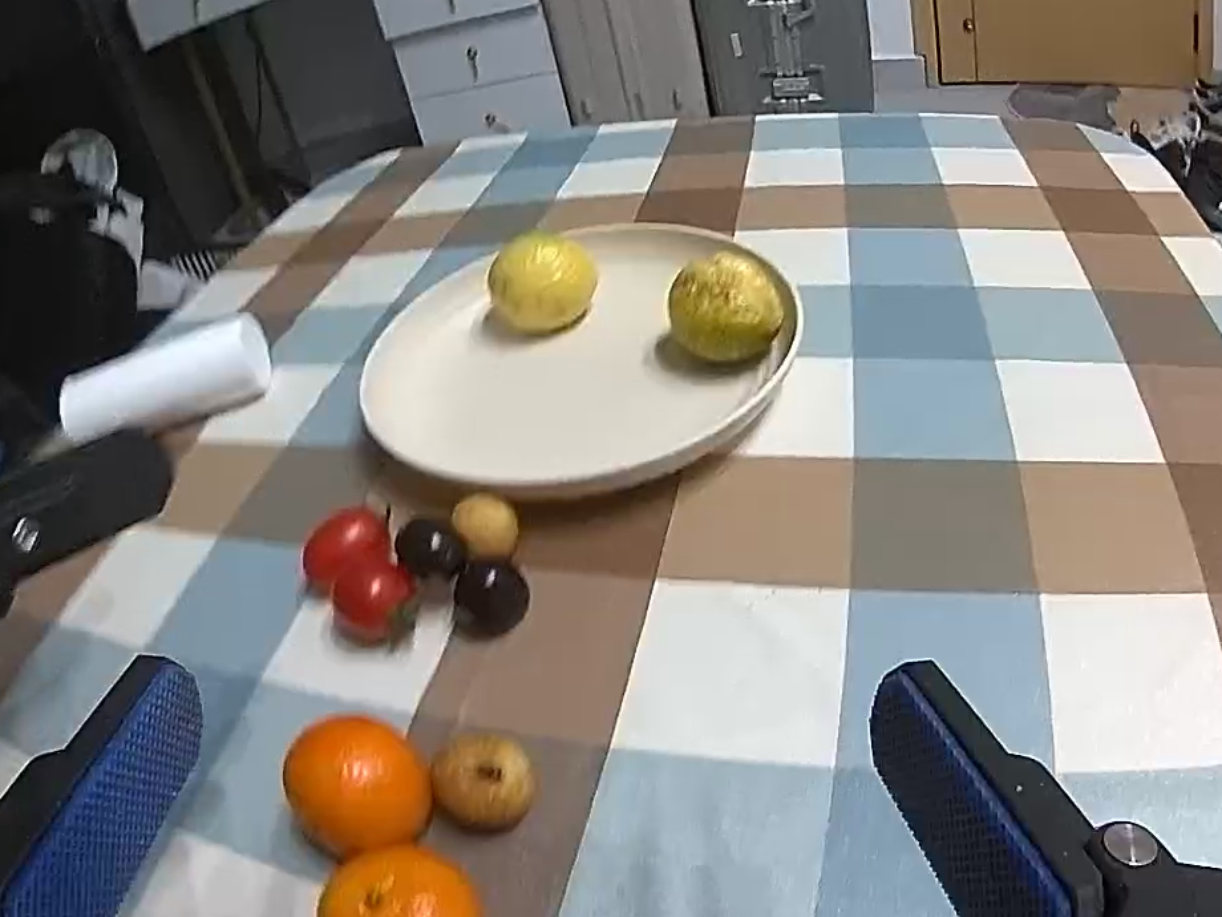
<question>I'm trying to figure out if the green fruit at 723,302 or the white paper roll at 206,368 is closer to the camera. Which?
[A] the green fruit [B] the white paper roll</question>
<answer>A</answer>
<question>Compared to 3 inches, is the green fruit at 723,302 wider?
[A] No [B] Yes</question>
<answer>A</answer>
